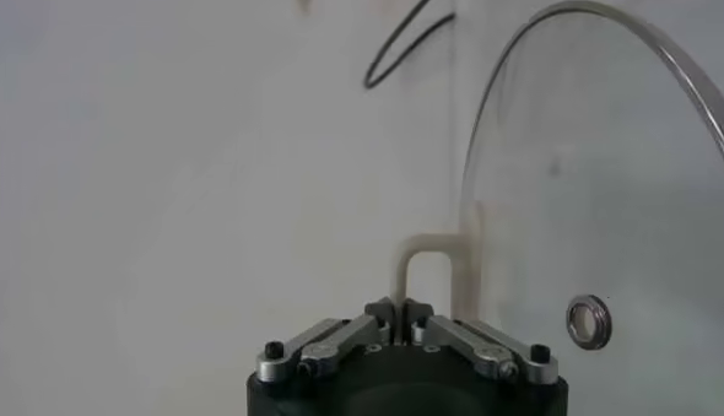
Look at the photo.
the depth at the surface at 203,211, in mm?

It's about 560 mm away.

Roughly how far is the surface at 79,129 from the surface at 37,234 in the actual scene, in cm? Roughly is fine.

roughly 16 cm

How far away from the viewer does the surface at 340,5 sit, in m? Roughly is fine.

0.54 m or so.

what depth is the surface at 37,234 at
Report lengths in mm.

The depth is 556 mm.

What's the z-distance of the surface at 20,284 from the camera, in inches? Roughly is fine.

About 22 in.

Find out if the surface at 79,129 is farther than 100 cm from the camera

no

